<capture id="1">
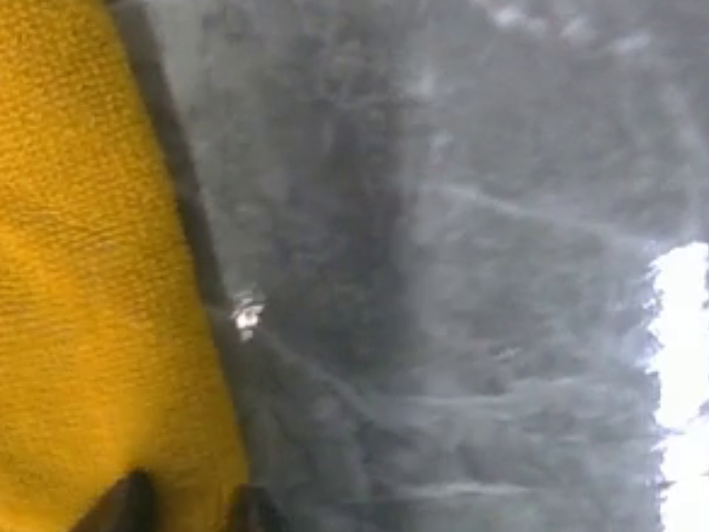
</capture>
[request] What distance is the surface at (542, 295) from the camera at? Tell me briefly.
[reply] 14.2 centimetres.
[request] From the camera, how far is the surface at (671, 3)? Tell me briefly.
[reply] I'd estimate 13.6 centimetres.
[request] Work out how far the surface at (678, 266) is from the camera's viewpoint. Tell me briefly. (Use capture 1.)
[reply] 13.9 centimetres from the camera.
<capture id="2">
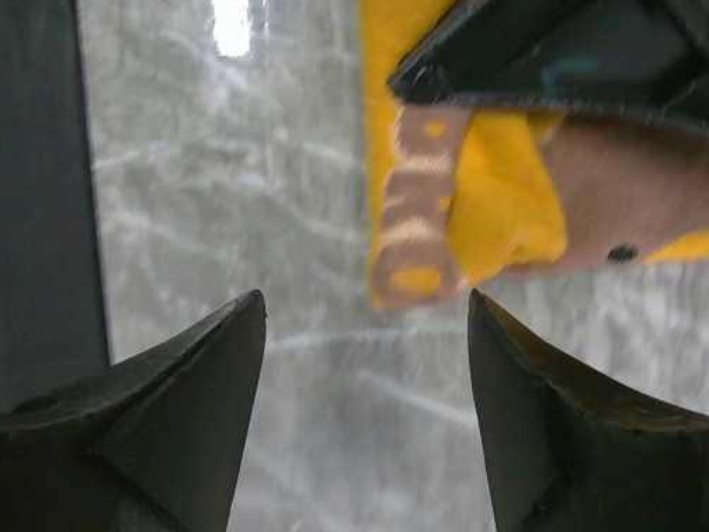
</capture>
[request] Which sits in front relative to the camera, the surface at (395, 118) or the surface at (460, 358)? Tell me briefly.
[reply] The surface at (395, 118) is the nearer one.
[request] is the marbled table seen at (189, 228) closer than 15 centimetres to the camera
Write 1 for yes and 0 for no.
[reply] 0
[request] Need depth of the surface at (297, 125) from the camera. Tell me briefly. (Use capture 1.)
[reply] Roughly 14.3 centimetres.
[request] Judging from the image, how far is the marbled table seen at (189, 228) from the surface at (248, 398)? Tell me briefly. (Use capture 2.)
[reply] 10.6 centimetres or so.
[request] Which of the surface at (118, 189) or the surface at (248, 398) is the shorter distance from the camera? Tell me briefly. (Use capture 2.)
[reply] The nearer one is the surface at (248, 398).
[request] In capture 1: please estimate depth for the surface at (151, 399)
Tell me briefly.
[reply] It's roughly 14.0 centimetres from the lens.
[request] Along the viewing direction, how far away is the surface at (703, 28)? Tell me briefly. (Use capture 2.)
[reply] About 13.4 centimetres.
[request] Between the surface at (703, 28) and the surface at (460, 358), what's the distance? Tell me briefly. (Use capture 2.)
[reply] My estimate is 15.1 centimetres.
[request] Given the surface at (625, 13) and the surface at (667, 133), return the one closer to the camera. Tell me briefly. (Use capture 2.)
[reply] Going with the surface at (625, 13).
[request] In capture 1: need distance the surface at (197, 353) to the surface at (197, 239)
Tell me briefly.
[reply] Just about 1.8 centimetres.
